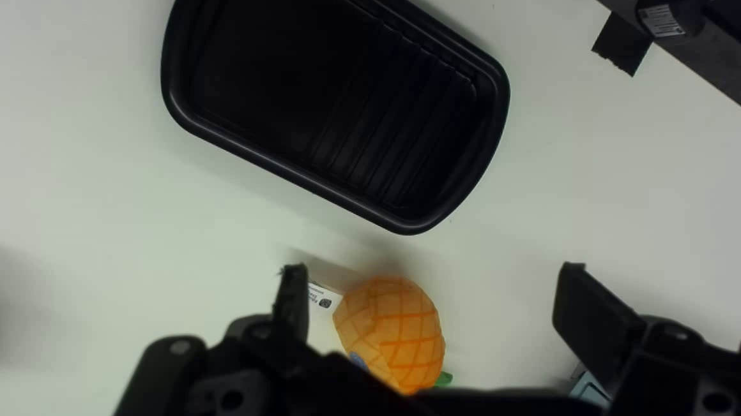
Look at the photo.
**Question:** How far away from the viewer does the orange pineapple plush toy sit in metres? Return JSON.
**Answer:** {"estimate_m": 0.346}

